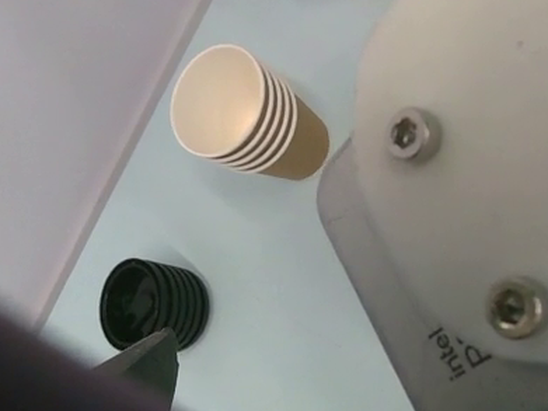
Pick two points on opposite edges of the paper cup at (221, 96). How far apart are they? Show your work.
Real size ≈ 8.8 cm
Edge pixels: (194, 153), (245, 50)
Size in pixels = √((245 − 194)² + (153 − 50)²) = 115 px
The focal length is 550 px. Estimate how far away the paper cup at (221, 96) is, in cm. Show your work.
Distance from the camera = focal length × real size / size in pixels = 550 × 8.8 / 115 = 42.1 cm
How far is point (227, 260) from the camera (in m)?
0.568
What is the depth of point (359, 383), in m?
0.487
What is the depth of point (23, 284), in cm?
67.2
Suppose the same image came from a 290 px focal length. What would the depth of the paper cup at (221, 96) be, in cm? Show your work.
Distance from the camera = focal length × real size / size in pixels = 290 × 8.8 / 115 = 22.2 cm
